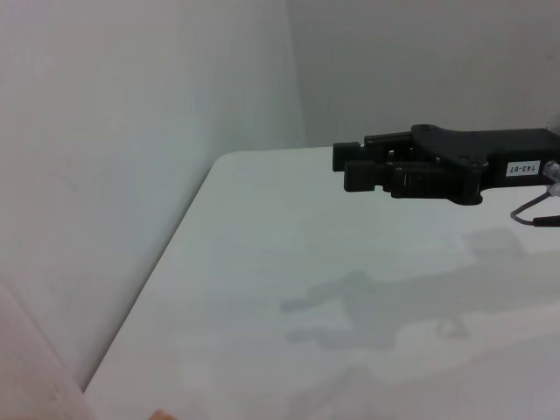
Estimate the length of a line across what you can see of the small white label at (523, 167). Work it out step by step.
True span ≈ 2.0 cm
Opposite edges: (507, 169), (539, 167)
Span in pixels = √((539 - 507)² + (169 - 167)²) = 32 px
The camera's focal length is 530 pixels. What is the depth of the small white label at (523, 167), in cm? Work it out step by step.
Depth = focal length × true span / span in pixels = 530 × 2.0 / 32 = 33.1 cm
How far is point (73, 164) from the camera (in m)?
0.419
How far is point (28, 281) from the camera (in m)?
0.376
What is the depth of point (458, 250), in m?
0.471
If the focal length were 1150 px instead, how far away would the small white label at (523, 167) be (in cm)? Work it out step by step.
Depth = focal length × true span / span in pixels = 1150 × 2.0 / 32 = 71.9 cm
